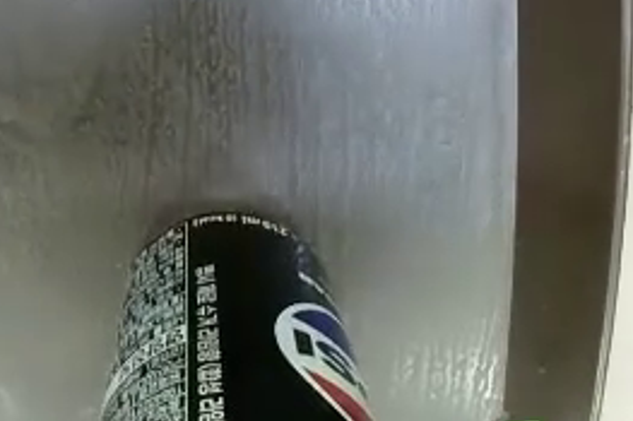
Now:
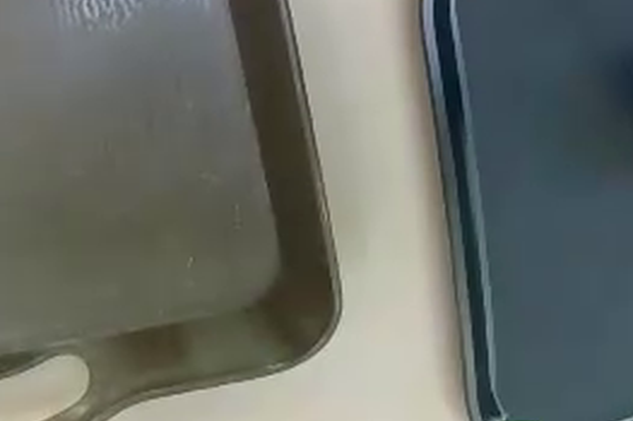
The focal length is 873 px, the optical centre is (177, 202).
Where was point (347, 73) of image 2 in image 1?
[615, 368]
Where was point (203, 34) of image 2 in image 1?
[468, 318]
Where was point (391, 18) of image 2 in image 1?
out of view
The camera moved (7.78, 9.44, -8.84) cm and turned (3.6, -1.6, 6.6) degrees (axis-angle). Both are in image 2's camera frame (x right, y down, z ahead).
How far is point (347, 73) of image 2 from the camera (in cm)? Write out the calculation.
Match in image 1: (615, 368)
Lens distortion: too large to triangulate
Estimated depth: about 31.3 cm
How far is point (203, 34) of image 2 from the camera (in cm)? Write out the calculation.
Match in image 1: (468, 318)
Lens distortion: too large to triangulate
Estimated depth: about 30.6 cm
